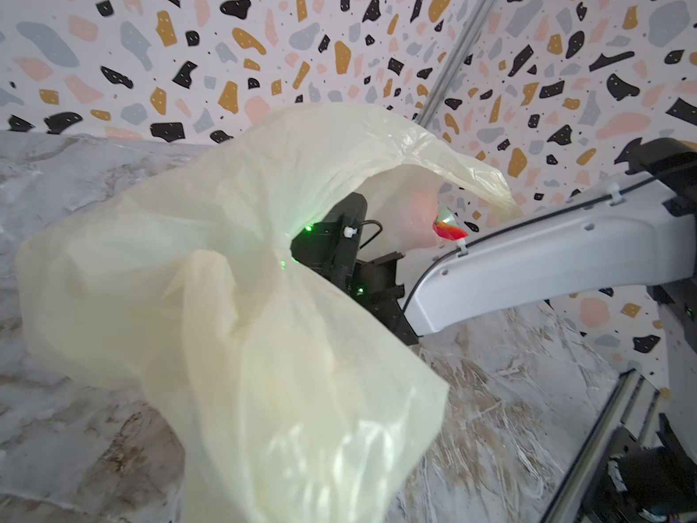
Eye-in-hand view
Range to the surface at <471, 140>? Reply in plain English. Relative to the camera, the surface at <471, 140> sits at a depth of 82.5 centimeters.
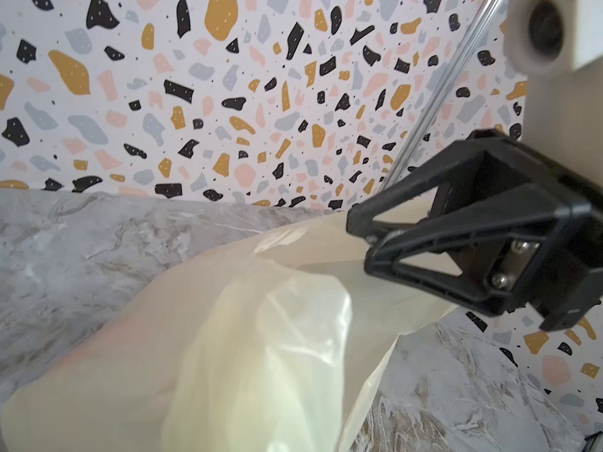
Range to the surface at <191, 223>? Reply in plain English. Relative to the camera, the surface at <191, 223> sits at a depth of 58.6 centimeters.
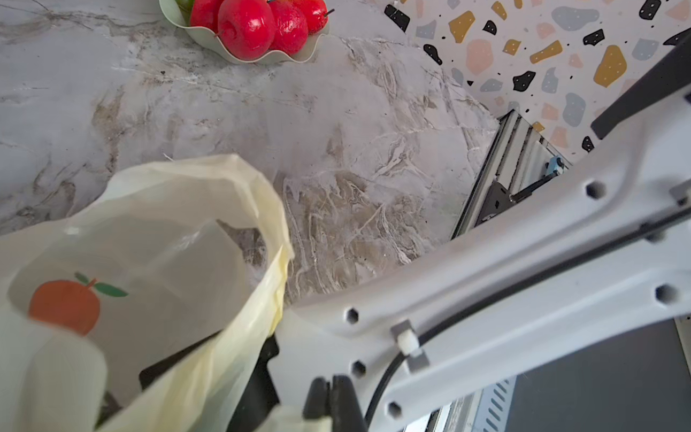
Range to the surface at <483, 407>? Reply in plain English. Relative to the camera, the surface at <483, 407> sits at a depth of 42.1 centimeters.
